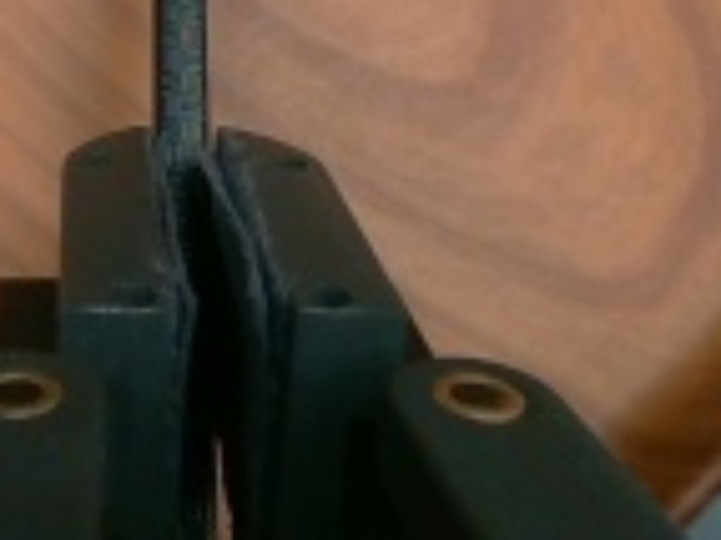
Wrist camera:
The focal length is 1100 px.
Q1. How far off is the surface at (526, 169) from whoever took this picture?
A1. Approx. 13.9cm.

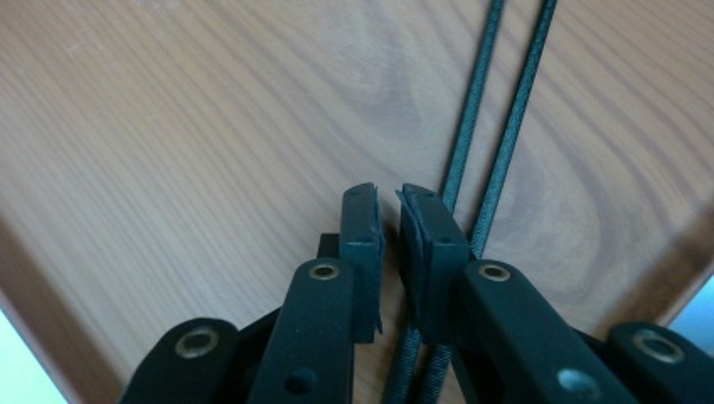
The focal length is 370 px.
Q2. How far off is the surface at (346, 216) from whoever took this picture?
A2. Approx. 8.4cm.

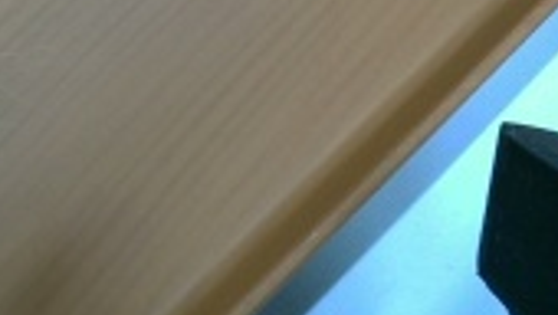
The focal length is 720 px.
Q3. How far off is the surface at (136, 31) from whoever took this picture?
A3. Approx. 13.3cm.

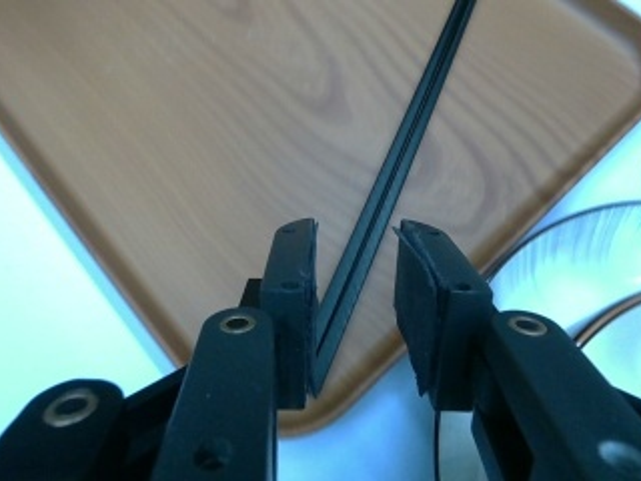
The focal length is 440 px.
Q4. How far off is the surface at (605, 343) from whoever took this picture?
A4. Approx. 16.3cm.

